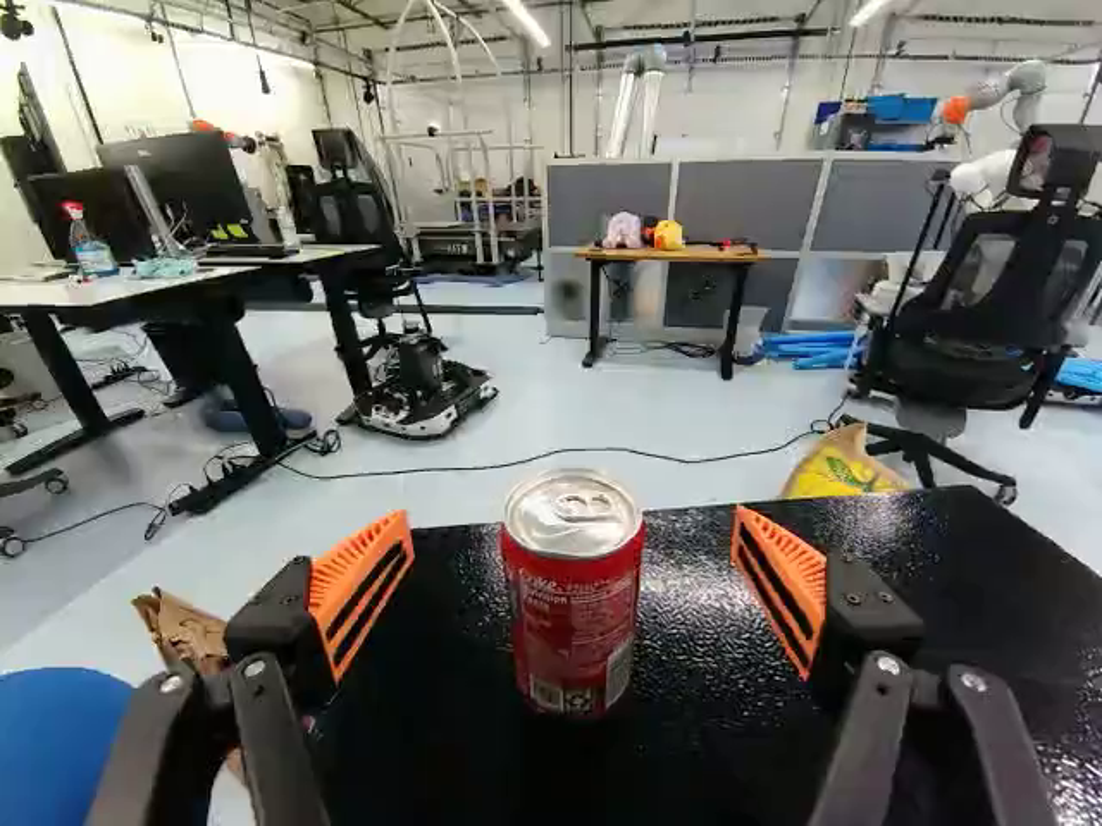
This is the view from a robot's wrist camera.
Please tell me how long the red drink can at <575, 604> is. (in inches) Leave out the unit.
4.4
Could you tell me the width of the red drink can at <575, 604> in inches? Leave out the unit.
2.0
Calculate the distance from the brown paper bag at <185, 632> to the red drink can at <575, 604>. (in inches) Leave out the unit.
40.6
